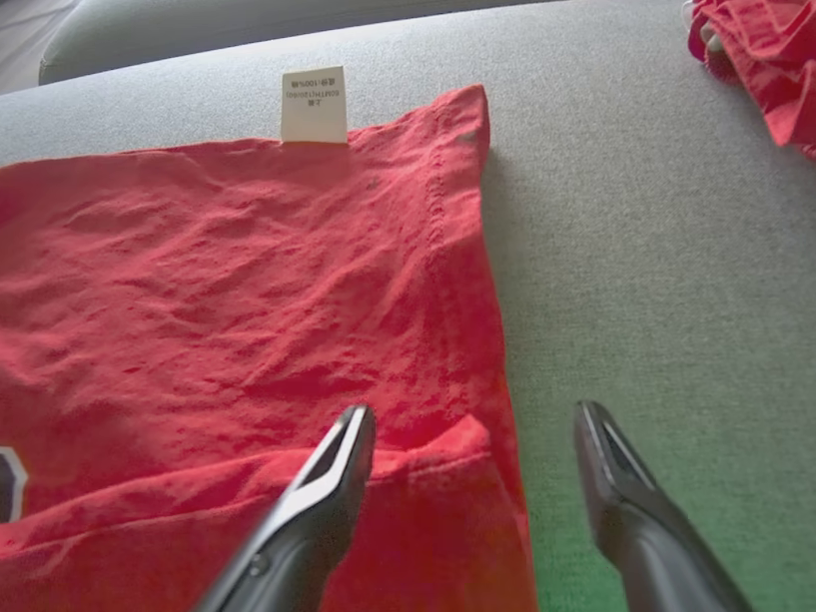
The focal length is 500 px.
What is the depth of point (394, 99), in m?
0.232
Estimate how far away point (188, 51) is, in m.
0.487
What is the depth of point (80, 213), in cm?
18.9
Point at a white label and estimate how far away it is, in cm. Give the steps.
Pixel: (314, 103)
Endpoints: (313, 69), (313, 142)
Size in pixels = 142 - 69 = 73 px
True size: about 3.1 cm
Depth = focal length * true size / size in pixels = 500 * 3.1 / 73 = 21.2 cm
